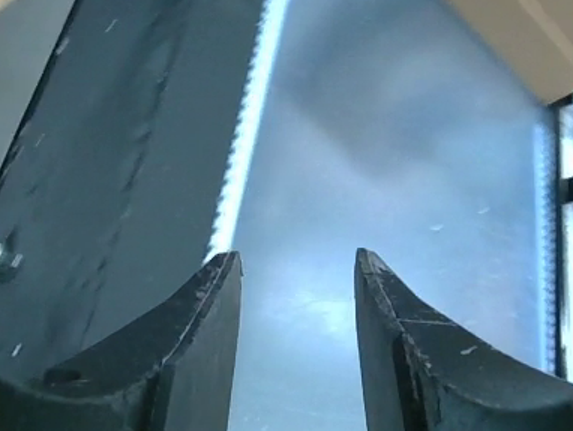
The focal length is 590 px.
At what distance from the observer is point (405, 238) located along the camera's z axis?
0.45 metres

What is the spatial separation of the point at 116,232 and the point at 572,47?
0.50 m

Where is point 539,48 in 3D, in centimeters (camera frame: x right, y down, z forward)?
(26.0, -17.1, 59.1)

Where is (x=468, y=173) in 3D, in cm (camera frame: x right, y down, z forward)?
(16.5, -3.8, 52.8)

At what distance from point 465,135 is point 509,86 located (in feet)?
0.40

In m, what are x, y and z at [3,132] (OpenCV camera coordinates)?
(-0.136, -0.040, 0.279)

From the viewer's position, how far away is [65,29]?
0.31 meters

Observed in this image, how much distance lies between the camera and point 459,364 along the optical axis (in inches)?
3.09

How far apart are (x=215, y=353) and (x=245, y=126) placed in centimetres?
27.7

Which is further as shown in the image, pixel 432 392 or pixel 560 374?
pixel 560 374

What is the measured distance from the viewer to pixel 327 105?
1.407ft

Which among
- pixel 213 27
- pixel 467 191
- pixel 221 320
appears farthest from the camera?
pixel 467 191

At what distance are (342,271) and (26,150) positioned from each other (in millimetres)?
215

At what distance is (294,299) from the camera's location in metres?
0.37

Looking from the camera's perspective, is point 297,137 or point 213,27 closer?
point 213,27

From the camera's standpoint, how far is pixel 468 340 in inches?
3.53

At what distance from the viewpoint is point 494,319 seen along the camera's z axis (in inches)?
19.75

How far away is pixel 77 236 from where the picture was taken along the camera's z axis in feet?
0.95

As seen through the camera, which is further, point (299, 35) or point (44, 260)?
point (299, 35)

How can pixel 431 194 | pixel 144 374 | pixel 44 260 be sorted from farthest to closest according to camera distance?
pixel 431 194
pixel 44 260
pixel 144 374

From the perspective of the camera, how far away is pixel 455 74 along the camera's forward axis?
1.813 ft

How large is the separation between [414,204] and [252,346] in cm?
19.3

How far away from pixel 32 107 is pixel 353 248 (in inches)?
8.98
